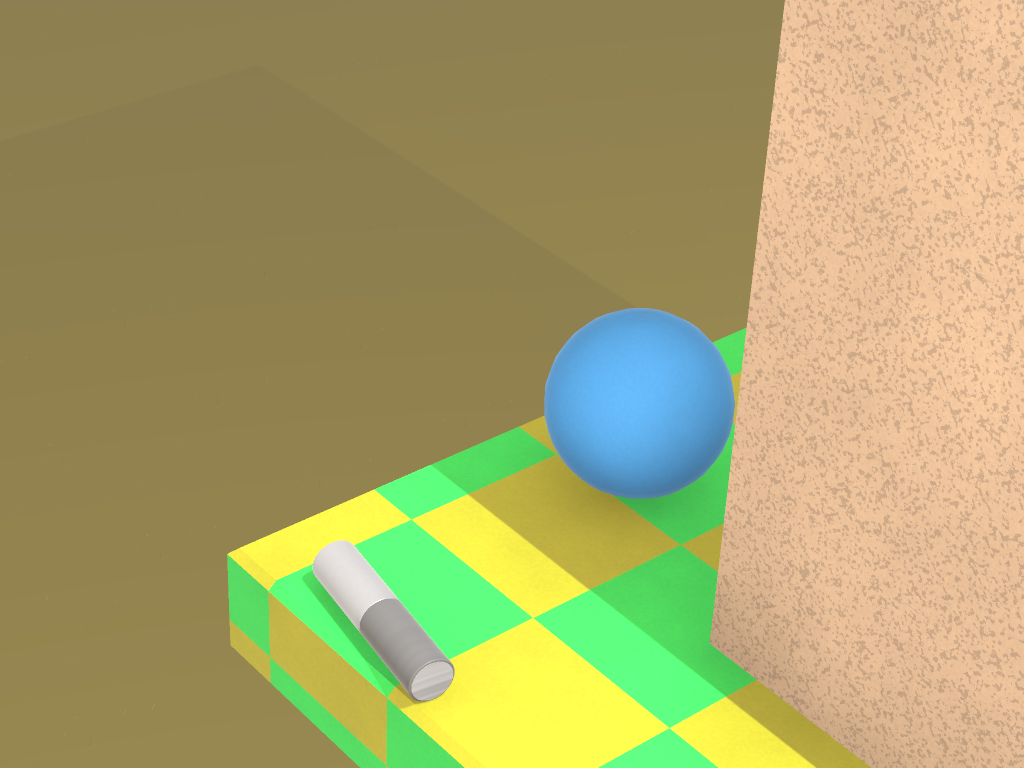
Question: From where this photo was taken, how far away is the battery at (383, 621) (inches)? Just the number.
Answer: 18.1

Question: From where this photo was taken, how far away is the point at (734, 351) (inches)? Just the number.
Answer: 22.3

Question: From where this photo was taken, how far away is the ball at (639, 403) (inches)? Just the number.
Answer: 19.1

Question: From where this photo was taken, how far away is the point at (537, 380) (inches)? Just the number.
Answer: 87.1

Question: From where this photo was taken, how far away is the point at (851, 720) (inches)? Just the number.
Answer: 17.4

